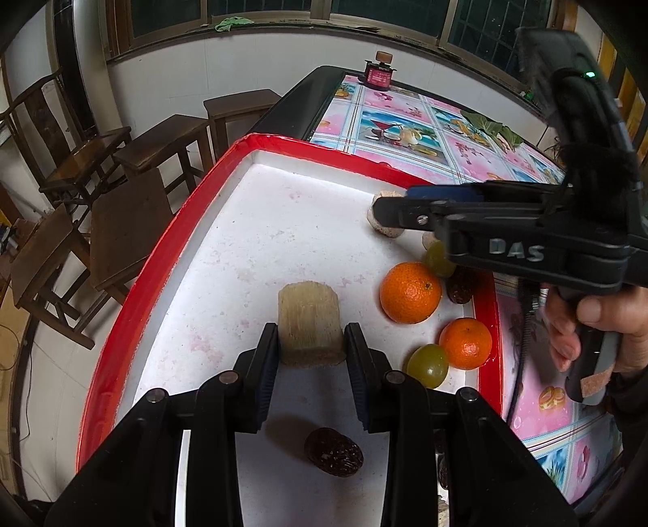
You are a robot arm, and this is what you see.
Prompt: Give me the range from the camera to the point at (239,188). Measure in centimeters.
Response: 18.8

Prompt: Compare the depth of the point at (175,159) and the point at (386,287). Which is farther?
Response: point at (175,159)

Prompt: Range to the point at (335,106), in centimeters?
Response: 33.4

